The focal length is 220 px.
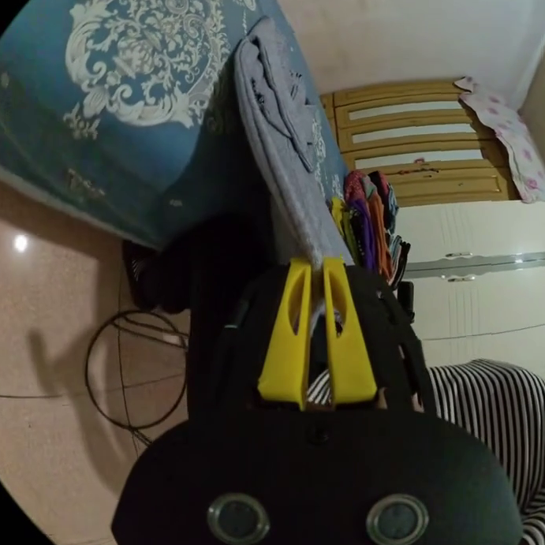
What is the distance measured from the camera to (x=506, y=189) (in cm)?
143.5

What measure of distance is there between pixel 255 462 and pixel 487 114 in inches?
147.46

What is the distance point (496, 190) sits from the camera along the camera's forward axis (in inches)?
59.36

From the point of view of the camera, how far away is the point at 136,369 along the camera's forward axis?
898 millimetres

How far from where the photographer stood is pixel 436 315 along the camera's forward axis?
5.594 ft

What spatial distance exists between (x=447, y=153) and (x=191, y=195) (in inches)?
116.02

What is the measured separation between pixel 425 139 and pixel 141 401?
11.792 feet

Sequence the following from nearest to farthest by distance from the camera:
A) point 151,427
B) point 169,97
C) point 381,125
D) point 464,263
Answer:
point 169,97 → point 151,427 → point 464,263 → point 381,125

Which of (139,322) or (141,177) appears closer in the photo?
(141,177)

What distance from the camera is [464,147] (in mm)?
1756

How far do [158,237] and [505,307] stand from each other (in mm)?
2696

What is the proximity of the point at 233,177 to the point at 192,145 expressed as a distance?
0.135 meters

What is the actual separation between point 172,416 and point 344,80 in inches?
169.15

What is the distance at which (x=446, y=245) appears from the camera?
172.8 centimetres

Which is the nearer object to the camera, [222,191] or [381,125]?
[222,191]

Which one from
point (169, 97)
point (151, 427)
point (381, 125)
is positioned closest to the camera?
point (169, 97)

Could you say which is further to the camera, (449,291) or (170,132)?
(449,291)

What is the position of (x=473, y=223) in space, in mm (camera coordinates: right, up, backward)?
(2011, 501, -1593)

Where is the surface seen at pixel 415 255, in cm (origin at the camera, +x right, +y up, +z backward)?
(139.8, 16.1, -187.8)

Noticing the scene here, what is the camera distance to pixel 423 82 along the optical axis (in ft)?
6.608

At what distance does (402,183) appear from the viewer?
2123mm

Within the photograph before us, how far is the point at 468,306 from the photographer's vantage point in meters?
1.545

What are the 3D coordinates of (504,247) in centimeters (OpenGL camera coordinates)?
(228.1, 24.5, -138.8)
